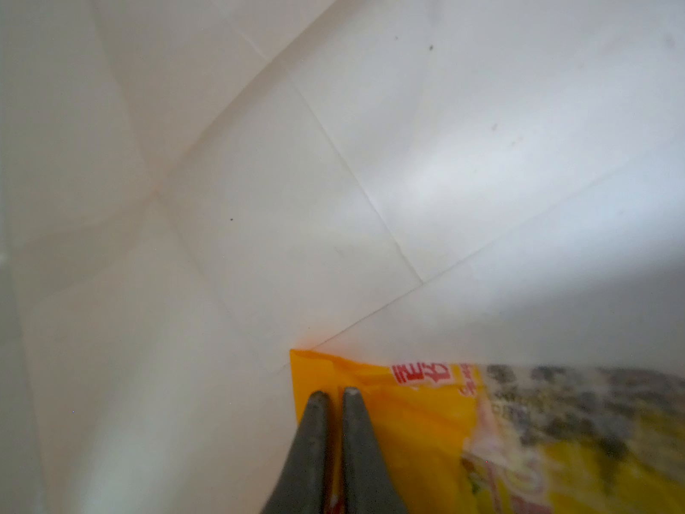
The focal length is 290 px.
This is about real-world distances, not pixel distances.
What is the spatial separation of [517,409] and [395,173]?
7.0 cm

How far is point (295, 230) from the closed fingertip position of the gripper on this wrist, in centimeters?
5.7

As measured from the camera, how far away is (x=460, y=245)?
84mm

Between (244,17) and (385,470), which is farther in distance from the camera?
(244,17)

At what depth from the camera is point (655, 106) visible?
63mm

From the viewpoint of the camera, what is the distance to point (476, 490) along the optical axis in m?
0.08

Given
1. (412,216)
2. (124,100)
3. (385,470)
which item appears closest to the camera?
(385,470)

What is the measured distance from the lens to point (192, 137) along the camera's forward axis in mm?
106

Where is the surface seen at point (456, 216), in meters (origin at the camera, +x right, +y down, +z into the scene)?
(0.032, -0.011, 0.083)

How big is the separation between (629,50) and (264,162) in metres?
0.10

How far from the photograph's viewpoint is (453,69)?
0.07 metres

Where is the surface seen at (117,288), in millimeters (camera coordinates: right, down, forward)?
(-112, 15, 139)

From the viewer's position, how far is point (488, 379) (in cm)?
8.6

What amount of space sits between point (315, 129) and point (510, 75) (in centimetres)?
5.3

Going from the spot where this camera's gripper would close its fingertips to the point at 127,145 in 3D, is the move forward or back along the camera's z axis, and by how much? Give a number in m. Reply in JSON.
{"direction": "forward", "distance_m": 0.022}

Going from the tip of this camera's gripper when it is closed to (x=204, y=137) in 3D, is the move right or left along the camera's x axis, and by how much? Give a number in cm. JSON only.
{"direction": "left", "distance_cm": 4.8}

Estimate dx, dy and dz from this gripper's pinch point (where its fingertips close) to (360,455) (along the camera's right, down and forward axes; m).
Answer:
(0.008, -0.005, -0.028)

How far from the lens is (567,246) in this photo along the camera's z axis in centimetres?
7.5

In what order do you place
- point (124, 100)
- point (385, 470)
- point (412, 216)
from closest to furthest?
point (385, 470) < point (412, 216) < point (124, 100)

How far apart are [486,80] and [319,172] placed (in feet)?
0.17

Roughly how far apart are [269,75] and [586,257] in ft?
0.34

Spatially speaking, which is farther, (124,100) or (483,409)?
(124,100)

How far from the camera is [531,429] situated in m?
0.08

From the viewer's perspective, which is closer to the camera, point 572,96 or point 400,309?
point 572,96

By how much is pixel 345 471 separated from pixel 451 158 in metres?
0.08

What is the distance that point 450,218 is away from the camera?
83mm

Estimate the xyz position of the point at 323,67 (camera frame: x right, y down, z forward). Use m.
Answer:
(-0.006, -0.053, 0.084)
